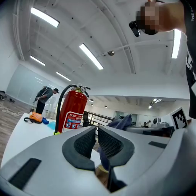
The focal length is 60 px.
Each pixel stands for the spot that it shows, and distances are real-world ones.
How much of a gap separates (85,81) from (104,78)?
6.252 feet

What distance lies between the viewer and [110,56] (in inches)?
92.66

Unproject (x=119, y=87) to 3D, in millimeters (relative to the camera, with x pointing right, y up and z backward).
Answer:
(1118, 553, -2926)

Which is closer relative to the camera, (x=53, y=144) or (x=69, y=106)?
(x=53, y=144)

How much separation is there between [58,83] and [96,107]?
13.119 feet

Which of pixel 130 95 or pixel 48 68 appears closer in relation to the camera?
pixel 130 95

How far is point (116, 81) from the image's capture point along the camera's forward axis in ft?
10.203

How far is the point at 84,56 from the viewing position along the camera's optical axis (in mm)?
2730

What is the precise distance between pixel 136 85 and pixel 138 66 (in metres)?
0.912

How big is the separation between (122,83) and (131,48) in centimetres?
169.9

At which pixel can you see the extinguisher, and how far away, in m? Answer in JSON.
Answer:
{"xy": [72, 113], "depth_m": 0.261}

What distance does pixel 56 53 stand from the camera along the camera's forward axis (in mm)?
2609

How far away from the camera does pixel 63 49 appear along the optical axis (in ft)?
7.795

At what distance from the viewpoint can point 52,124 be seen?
561 millimetres

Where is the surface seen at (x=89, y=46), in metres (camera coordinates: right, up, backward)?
(-0.359, 2.313, -2.091)

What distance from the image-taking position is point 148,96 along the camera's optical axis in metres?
1.991

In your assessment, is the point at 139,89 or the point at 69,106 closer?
the point at 69,106

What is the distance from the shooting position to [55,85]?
4.058 meters
